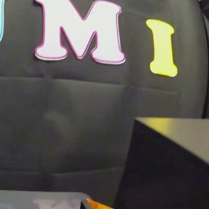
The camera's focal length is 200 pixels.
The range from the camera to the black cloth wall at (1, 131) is 23.9 inches.
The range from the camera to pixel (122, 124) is 32.3 inches.
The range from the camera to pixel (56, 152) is 27.7 inches.
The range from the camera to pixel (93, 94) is 29.5 inches.
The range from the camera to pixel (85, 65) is 28.5 inches.
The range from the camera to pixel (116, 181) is 33.3 inches.
